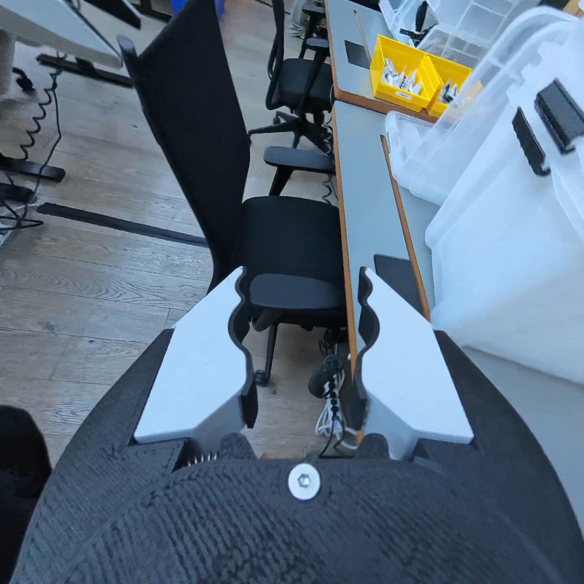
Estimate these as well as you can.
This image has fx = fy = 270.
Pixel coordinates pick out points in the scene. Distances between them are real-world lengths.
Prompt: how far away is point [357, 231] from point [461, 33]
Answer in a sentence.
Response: The real-world distance between point [461, 33] and point [357, 231] is approximately 1.096 metres.

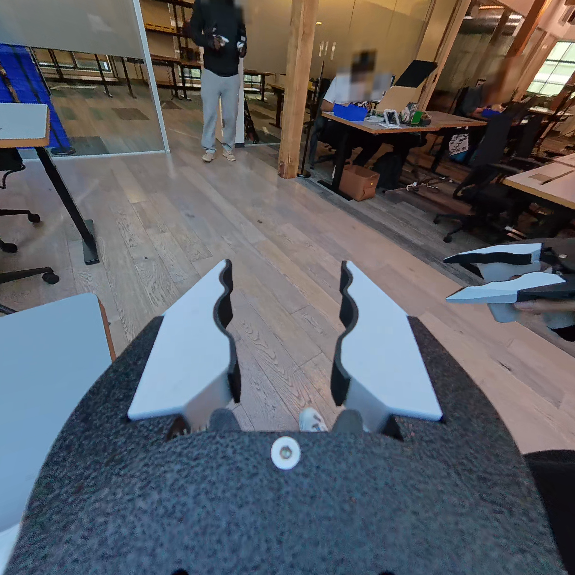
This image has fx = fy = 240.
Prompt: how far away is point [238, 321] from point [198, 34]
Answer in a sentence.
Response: The real-world distance between point [198, 34] and point [238, 321] is approximately 2.811 metres.

